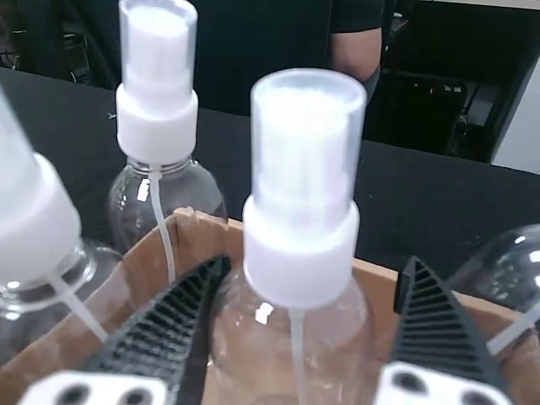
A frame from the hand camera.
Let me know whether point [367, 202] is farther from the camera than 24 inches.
nope
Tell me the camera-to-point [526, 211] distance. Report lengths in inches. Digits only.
9.7
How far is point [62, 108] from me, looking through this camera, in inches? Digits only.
12.8
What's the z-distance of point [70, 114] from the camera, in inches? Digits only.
12.5
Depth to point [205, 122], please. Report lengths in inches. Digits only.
12.2
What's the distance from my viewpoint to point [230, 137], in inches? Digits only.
11.7
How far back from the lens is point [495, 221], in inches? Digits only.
9.4
